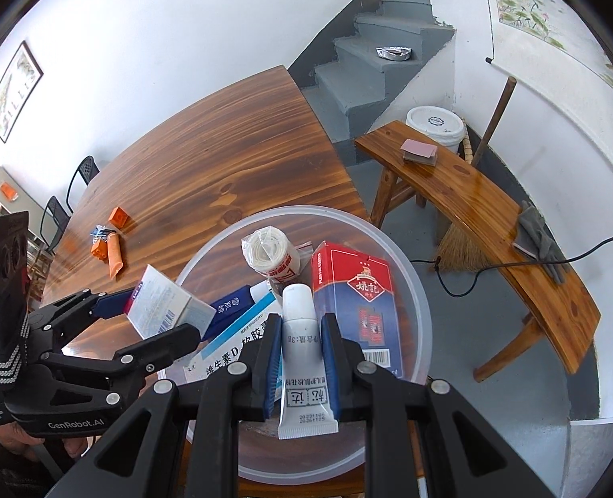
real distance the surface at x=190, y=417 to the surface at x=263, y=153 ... 35 cm
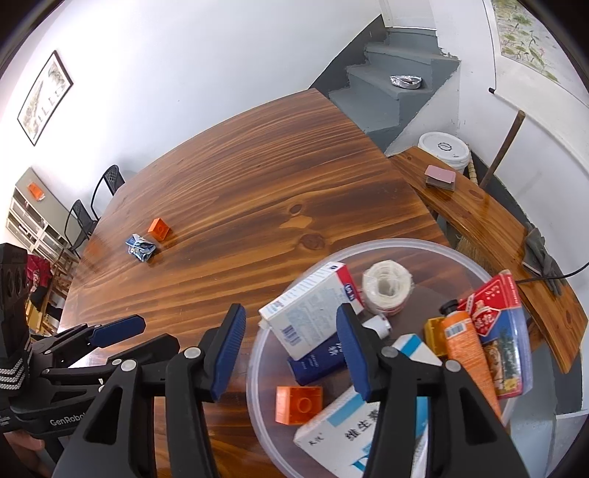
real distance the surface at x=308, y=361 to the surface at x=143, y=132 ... 235 cm
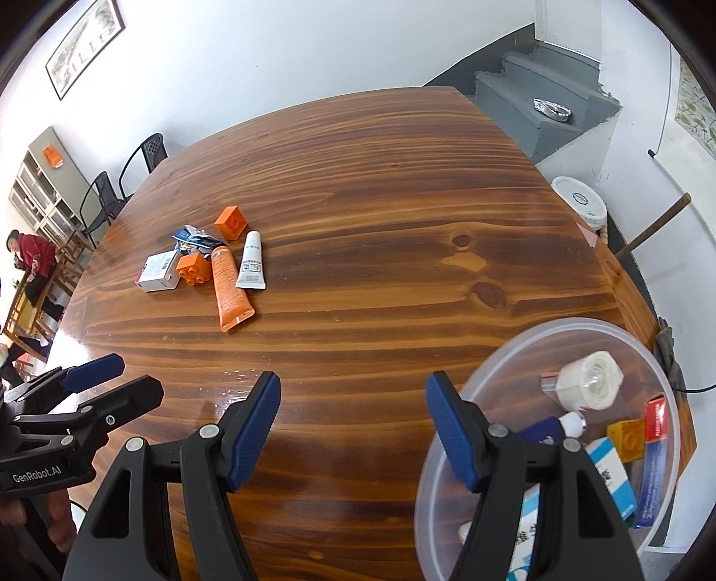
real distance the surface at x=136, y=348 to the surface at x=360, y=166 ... 38 cm
